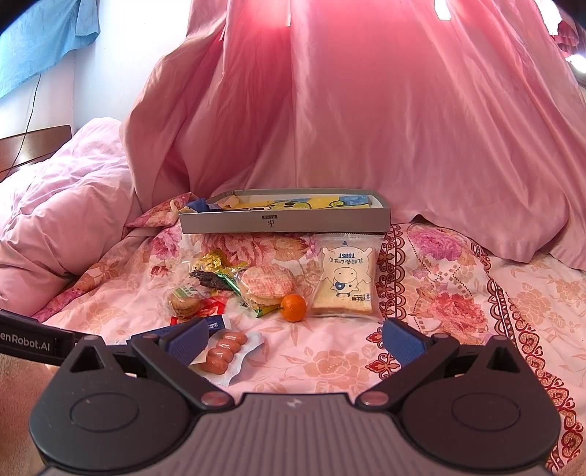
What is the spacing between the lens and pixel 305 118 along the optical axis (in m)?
0.551

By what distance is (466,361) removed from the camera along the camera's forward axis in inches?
2.88

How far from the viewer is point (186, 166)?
59.9cm

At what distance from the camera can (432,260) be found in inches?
14.06

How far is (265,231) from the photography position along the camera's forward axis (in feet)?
1.363

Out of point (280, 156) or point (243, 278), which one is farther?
point (280, 156)

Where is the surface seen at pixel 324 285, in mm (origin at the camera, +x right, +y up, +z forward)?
(38, -42, 352)

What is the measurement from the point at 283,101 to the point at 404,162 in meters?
0.364

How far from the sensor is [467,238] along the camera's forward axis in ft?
1.267

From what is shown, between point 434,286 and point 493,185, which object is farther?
point 493,185

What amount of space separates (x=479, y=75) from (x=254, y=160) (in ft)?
2.010

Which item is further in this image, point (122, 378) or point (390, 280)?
point (390, 280)

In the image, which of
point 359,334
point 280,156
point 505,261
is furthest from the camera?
point 280,156

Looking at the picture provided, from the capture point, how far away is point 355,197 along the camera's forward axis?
59.8cm

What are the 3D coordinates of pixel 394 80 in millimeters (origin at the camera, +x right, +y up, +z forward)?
(232, 409, 513)

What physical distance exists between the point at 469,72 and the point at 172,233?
0.731 meters

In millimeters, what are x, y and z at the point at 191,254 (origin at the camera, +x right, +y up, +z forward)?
(-194, -1, 479)

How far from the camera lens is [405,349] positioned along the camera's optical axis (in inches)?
3.90

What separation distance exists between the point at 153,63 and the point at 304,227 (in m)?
1.004

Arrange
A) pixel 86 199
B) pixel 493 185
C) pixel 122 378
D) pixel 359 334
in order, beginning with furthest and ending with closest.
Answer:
1. pixel 493 185
2. pixel 86 199
3. pixel 359 334
4. pixel 122 378

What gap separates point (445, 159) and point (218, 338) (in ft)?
1.918

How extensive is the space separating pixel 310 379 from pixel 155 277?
33.6cm

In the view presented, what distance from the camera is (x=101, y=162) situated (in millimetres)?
567
